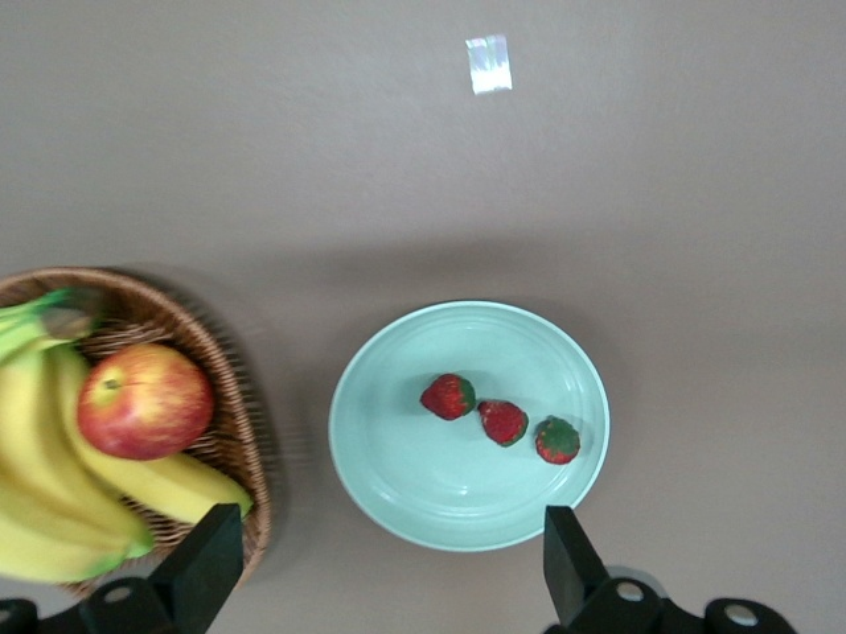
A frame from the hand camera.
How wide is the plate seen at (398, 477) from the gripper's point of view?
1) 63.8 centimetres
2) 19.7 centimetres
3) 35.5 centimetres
2
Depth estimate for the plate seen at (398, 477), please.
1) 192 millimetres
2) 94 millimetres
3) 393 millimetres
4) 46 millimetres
3
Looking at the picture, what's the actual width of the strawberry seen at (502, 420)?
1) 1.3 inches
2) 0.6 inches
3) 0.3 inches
1
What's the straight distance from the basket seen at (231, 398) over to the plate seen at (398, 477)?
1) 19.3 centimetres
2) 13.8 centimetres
2
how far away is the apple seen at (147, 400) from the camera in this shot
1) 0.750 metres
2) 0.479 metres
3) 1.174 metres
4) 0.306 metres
4
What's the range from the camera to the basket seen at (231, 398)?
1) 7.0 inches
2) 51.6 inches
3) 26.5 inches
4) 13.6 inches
4
